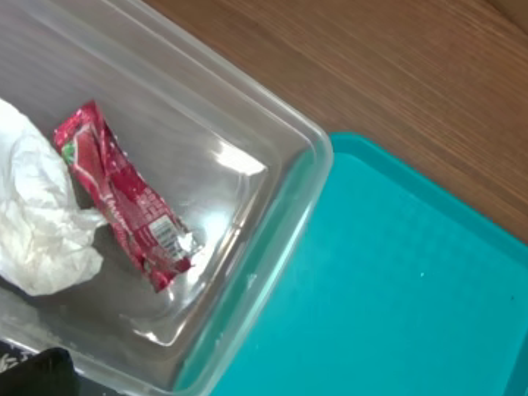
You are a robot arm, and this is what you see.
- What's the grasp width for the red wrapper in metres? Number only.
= 0.034
